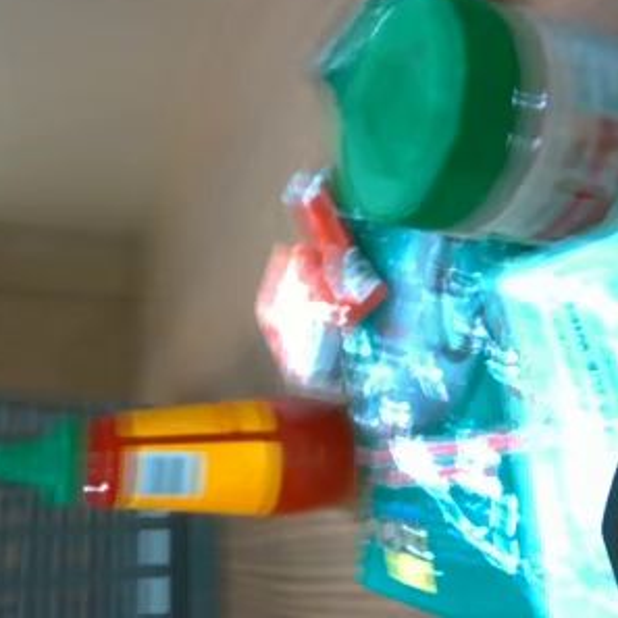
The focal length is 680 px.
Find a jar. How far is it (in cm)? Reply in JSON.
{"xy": [506, 105], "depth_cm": 16.3}
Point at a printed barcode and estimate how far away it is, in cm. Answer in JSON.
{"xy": [169, 475], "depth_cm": 31.7}
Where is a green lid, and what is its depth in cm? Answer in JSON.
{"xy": [423, 94], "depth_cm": 17.5}
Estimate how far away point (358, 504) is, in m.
0.349
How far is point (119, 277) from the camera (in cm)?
108.8
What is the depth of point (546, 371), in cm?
18.8
